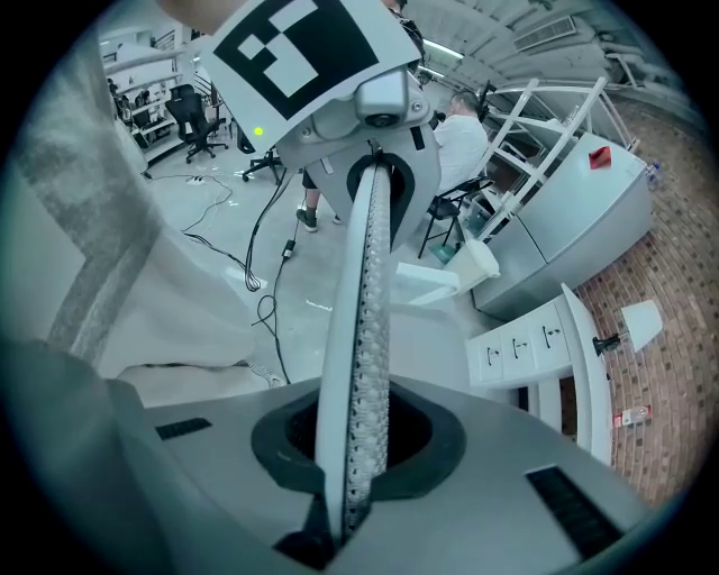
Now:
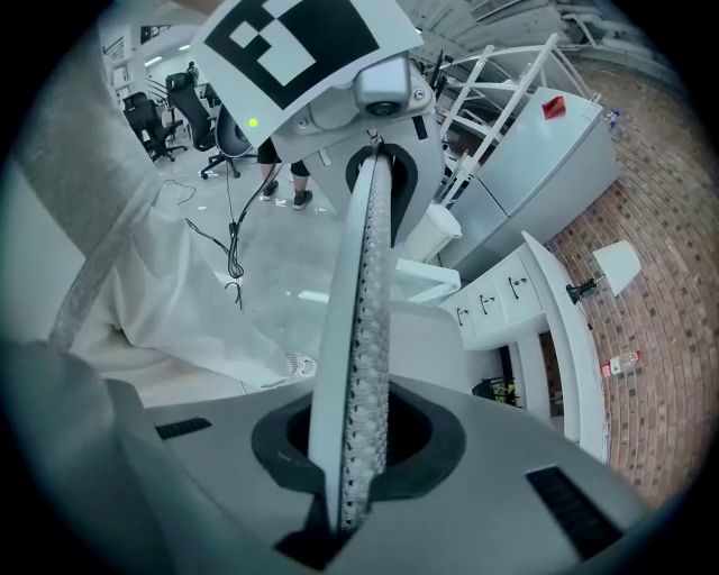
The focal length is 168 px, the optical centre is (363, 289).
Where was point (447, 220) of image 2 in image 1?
[487, 258]
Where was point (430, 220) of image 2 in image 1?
[471, 256]
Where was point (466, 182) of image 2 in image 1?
[507, 220]
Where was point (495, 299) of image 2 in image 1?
[528, 345]
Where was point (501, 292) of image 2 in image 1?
[534, 339]
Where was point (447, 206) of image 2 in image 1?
[485, 240]
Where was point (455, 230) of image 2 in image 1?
[494, 270]
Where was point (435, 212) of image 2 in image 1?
[475, 249]
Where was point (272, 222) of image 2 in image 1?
[313, 238]
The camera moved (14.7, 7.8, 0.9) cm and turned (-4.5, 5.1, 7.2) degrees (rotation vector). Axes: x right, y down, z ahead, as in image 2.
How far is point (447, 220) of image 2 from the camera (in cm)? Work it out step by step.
In image 1: (487, 258)
Lens distortion: too large to triangulate
Depth ≈ 104.6 cm
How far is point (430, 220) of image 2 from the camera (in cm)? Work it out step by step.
In image 1: (471, 256)
Lens distortion: too large to triangulate
Depth ≈ 105.6 cm
